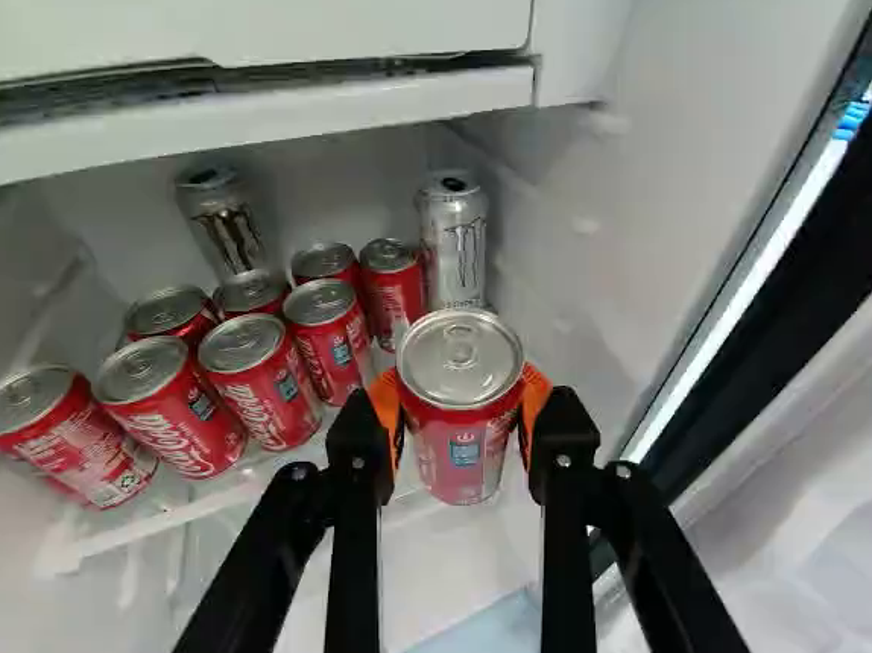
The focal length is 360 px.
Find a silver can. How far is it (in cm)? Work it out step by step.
Pixel: (451, 201)
Endpoints: (421, 240), (485, 238)
Apparent span = sqrt((485 - 421)^2 + (240 - 238)^2) = 64 px
Actual span ≈ 5.6 cm
Depth = focal length * actual span / apparent span = 360 * 5.6 / 64 = 31.5 cm
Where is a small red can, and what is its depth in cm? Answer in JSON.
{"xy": [391, 268], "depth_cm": 30.9}
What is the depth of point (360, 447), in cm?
12.6
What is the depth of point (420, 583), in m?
0.51
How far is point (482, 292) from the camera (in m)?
0.37
